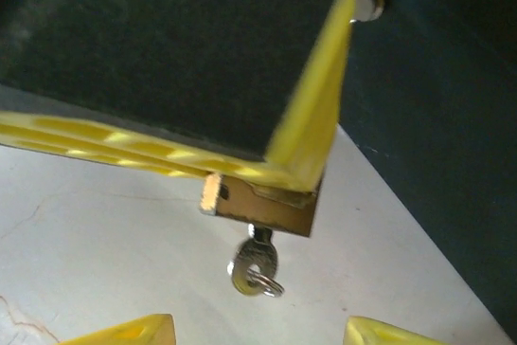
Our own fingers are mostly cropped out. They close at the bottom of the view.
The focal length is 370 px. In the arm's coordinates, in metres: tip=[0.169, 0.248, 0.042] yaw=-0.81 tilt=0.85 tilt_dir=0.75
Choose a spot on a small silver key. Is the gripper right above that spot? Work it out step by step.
Small silver key: at (257, 264)
Going straight down, the gripper lands at: (259, 338)
Offset right in the image ≈ -0.001 m
Offset up in the image ≈ 0.016 m
Image right, in the arm's axes = (cos(yaw), sin(yaw)) = (cos(-0.81), sin(-0.81)) = (0.689, -0.724)
Image up, in the arm's axes = (-sin(yaw), cos(yaw)) = (0.724, 0.689)
Move = offset right * image right + offset up * image up = -0.001 * (0.689, -0.724) + 0.016 * (0.724, 0.689) = (0.011, 0.012) m
Goal = tip + move = (0.169, 0.248) + (0.011, 0.012) = (0.180, 0.260) m
Length of the move = sqrt(0.011^2 + 0.012^2) = 0.016 m
Lined up (within 0.02 m)? 0.016 < 0.02, so yes
